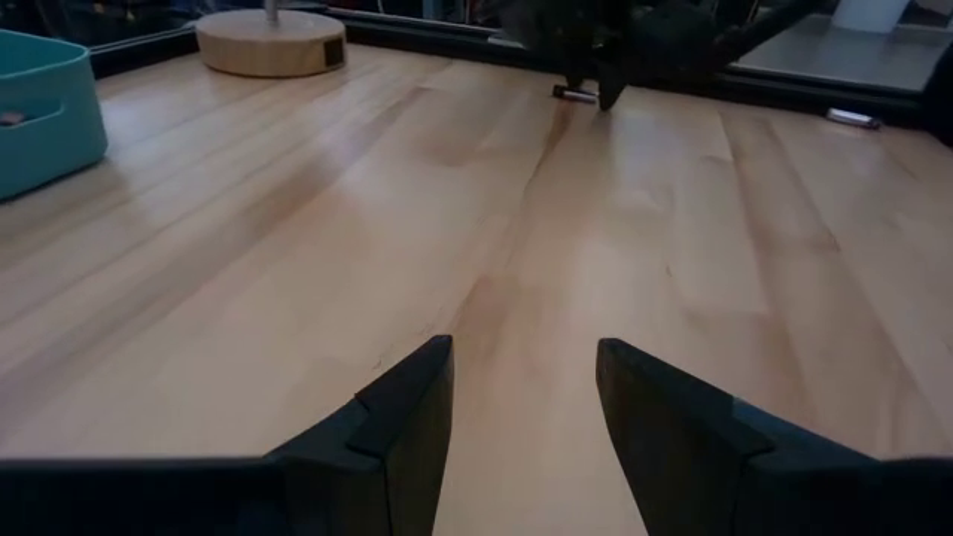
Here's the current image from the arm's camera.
From the current fingertip position, the teal tray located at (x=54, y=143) is reached by moving 243 mm to the left, 33 mm up and 172 mm forward.
